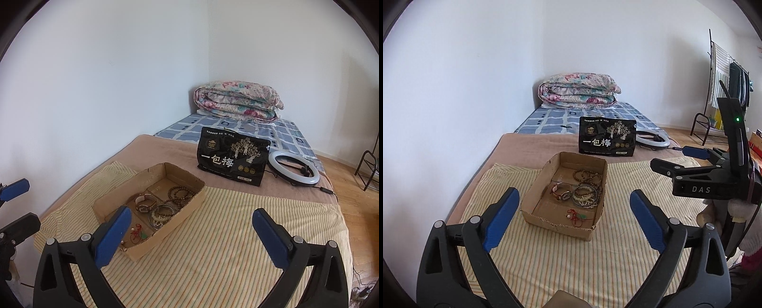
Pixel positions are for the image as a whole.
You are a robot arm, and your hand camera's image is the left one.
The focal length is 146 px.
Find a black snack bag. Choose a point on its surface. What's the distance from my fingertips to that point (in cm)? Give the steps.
Where the fingertips would meet: pixel (191, 204), depth ≈ 12.9 cm
Black snack bag: pixel (233, 161), depth ≈ 45.7 cm
Forward = object depth - fingertip depth = 45.7 - 12.9 = 32.8 cm
Right of the fingertips ≈ 13.8 cm
Down from the fingertips ≈ -4.6 cm
Straight-line distance = √(forward² + right² + down²) = √(32.8² + 13.8² + (-4.6)²) = 35.9 cm
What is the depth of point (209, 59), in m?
1.326
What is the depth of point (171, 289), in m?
0.197
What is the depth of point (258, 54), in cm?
108.0
